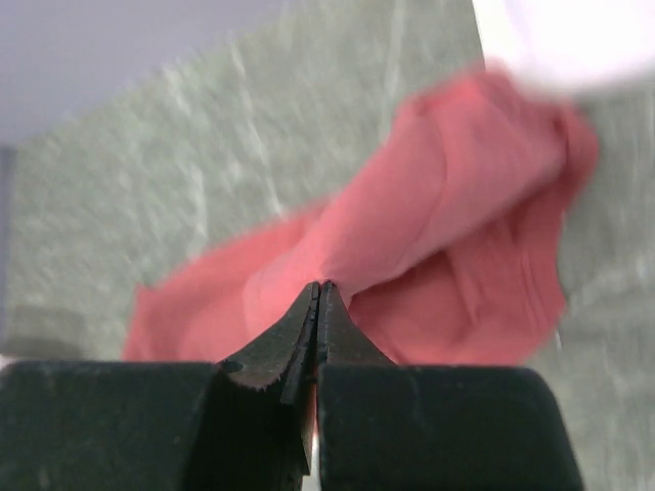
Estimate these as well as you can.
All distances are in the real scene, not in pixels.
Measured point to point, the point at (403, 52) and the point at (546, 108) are 17.0 cm apart.
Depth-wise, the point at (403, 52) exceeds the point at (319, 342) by 33.3 cm.
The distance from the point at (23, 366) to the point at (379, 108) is 42.9 cm.
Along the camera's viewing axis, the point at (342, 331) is 9.7 cm out.
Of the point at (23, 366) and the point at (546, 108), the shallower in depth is the point at (23, 366).
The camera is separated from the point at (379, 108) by 42.8 cm.
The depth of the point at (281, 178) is 47.2 cm.
